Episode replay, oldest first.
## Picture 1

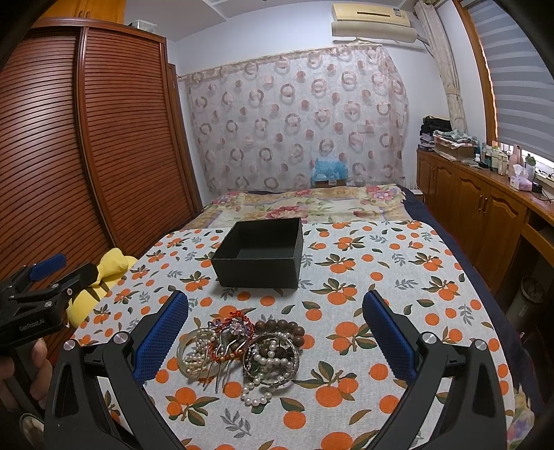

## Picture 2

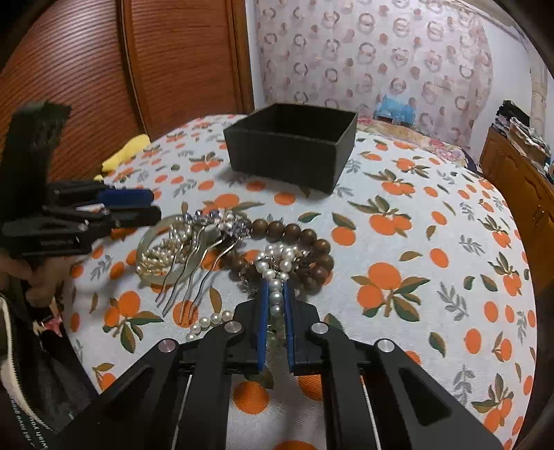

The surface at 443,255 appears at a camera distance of 0.149m.
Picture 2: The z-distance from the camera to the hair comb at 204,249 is 0.165m.
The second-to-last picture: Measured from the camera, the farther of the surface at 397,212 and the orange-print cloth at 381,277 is the surface at 397,212.
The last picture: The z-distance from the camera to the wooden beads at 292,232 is 0.167m.
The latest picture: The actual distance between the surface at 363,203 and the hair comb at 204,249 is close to 0.156m.
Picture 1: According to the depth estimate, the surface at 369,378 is 0.168m from the camera.
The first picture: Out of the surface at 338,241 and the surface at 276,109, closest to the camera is the surface at 338,241.
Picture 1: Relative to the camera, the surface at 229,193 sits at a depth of 1.645m.
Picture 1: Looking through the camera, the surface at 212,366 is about 0.209m away.
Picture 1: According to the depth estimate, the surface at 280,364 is 0.194m from the camera.
